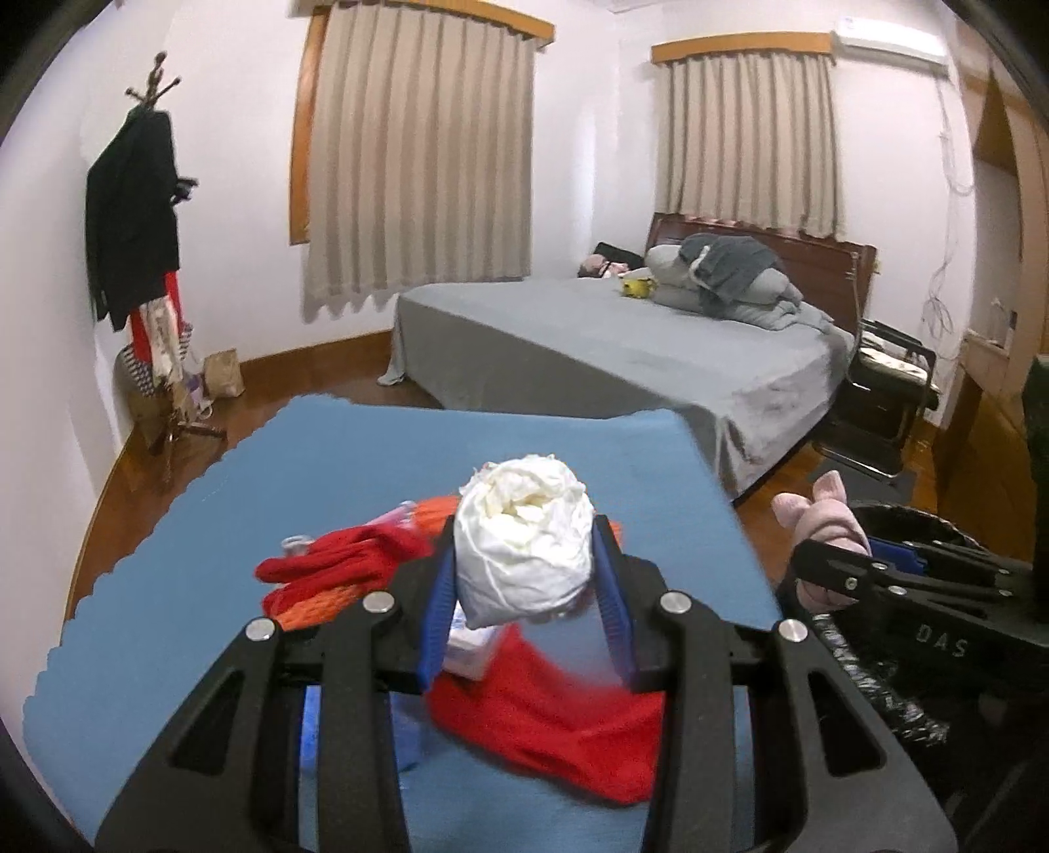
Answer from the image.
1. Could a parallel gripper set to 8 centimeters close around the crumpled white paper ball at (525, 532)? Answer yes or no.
yes
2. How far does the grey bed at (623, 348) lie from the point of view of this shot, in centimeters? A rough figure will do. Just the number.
104
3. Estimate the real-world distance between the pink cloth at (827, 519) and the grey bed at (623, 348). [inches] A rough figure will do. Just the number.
37
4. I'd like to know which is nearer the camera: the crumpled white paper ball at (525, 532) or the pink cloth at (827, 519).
crumpled white paper ball
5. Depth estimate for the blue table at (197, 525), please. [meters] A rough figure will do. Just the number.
0.30
